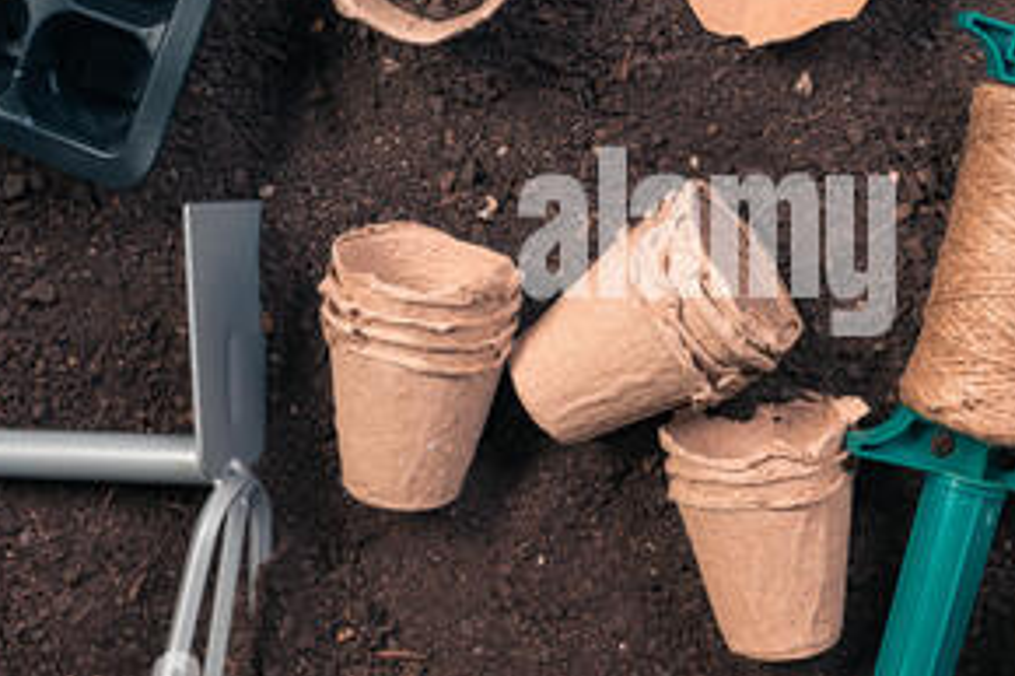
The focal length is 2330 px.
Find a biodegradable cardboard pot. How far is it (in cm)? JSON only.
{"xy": [649, 330], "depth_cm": 79.9}
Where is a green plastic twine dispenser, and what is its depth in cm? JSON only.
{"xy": [967, 460], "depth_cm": 82.5}
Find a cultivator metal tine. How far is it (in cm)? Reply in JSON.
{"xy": [229, 548], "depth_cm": 83.0}
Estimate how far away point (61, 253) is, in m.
0.860
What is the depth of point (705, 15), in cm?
85.5
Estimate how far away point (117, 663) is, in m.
0.854
